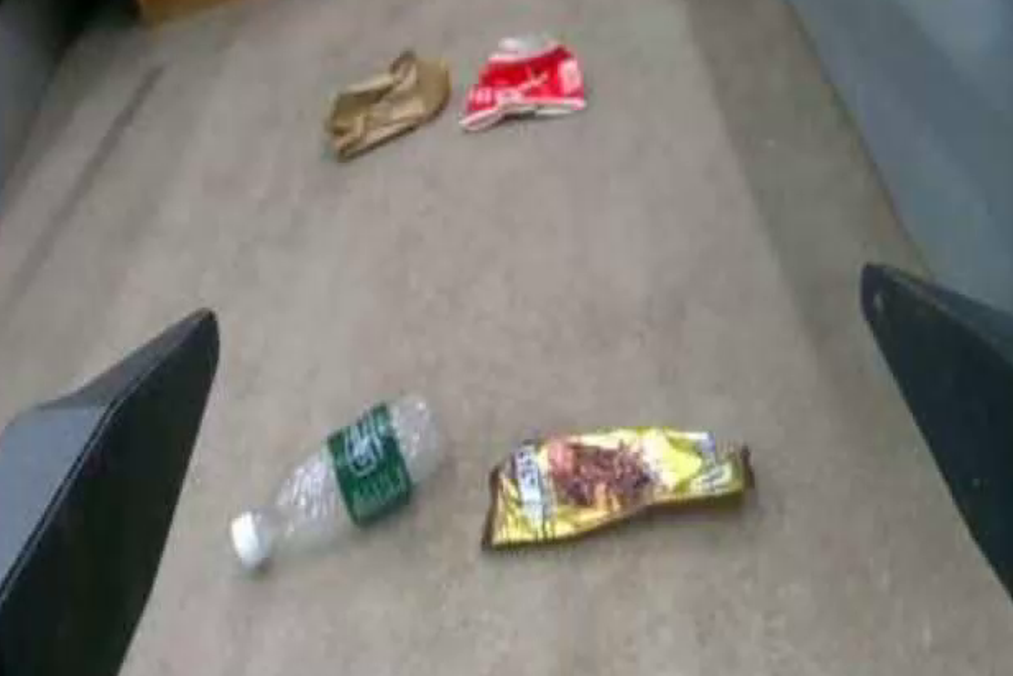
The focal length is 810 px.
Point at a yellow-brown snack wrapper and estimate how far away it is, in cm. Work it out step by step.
Location: (558, 489)
Edge pixels: (493, 500), (747, 457)
Apparent size = sqrt((747 - 493)**2 + (500 - 457)**2) = 258 px
Actual size ~ 19.7 cm
Depth = focal length * actual size / apparent size = 810 * 19.7 / 258 = 61.8 cm
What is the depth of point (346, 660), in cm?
59.8
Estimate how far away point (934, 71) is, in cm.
58.9
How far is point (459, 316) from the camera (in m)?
0.832
